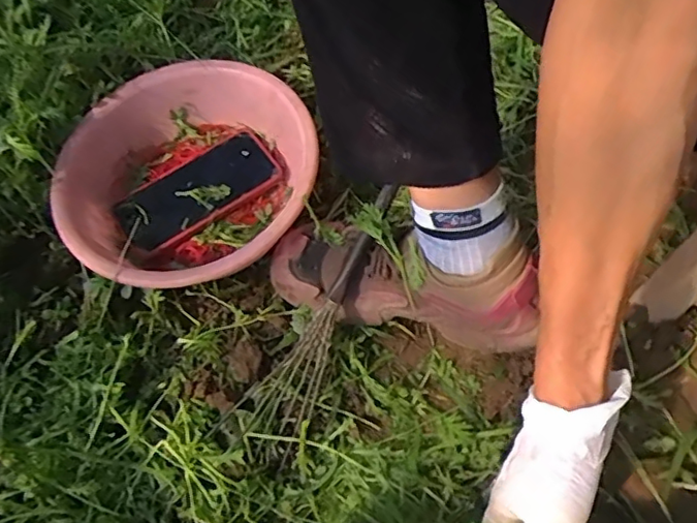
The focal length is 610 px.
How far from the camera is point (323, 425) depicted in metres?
0.52

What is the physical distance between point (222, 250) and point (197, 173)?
93mm

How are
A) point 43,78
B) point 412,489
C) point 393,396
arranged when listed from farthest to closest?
point 43,78 > point 393,396 > point 412,489

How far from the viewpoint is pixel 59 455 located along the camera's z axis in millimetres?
499

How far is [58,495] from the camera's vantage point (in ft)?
1.62

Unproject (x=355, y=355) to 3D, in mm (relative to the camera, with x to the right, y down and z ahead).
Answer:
(7, 83, 535)

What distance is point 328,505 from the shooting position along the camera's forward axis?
1.609ft

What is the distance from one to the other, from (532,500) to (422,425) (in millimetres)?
160

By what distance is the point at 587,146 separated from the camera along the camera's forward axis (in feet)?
0.97

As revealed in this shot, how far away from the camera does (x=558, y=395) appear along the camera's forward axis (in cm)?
35.3

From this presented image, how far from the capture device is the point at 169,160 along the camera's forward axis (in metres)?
0.67

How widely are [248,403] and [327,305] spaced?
0.348 feet

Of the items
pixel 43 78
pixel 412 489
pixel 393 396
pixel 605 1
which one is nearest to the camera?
pixel 605 1

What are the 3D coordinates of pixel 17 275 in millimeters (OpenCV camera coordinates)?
(-339, 14, 630)

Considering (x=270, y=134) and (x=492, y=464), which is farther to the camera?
(x=270, y=134)

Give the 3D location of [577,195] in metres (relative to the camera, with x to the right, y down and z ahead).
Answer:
(0.118, -0.034, 0.308)

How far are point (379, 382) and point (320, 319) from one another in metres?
0.08

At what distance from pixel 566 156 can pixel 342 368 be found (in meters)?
0.30

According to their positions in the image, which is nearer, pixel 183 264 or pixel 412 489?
pixel 412 489

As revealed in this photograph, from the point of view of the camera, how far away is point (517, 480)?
1.209 feet

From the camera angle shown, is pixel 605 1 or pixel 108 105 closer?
pixel 605 1

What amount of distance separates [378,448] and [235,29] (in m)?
0.52

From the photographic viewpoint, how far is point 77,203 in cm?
61.3
